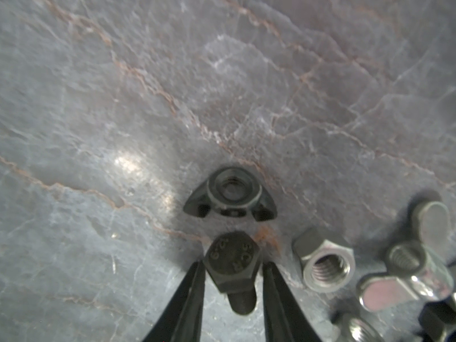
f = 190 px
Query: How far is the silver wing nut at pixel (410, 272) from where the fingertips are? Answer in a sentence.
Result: The gap is 8.0 cm.
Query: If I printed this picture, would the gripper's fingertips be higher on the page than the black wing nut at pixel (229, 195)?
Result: No.
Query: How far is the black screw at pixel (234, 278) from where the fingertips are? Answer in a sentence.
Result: The gap is 1.8 cm.
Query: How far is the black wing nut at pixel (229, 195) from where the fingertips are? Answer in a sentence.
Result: The gap is 4.6 cm.
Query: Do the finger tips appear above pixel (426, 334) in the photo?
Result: Yes.
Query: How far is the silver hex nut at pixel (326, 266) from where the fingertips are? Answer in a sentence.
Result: The gap is 4.5 cm.
